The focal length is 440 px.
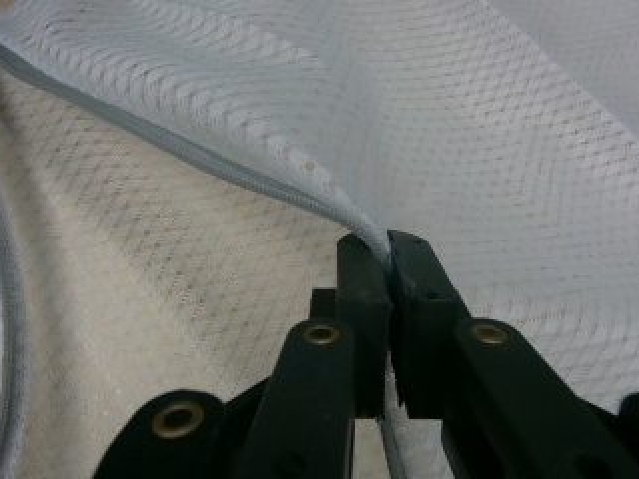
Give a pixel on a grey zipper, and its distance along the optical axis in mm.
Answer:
[170, 146], 172 mm

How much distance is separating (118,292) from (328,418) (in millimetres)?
133

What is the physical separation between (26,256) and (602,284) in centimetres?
23.4

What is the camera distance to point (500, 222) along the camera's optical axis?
19.5 cm

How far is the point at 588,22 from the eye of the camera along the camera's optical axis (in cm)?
24.6

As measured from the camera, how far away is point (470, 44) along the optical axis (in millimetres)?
216

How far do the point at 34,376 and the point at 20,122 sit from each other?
0.10 metres

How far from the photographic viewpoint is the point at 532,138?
0.680 ft

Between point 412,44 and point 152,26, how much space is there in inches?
4.86

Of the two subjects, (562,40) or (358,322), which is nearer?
(358,322)

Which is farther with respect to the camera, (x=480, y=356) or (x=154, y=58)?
(x=154, y=58)

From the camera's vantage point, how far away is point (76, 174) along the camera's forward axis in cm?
17.6

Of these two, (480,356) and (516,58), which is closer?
(480,356)

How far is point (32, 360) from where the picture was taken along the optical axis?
0.485ft

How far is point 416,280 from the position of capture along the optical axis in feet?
0.28

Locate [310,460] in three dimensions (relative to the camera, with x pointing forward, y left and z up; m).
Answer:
(0.050, 0.001, -0.025)

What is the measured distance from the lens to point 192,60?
171 mm

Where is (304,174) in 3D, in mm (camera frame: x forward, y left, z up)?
(126, 4, 19)
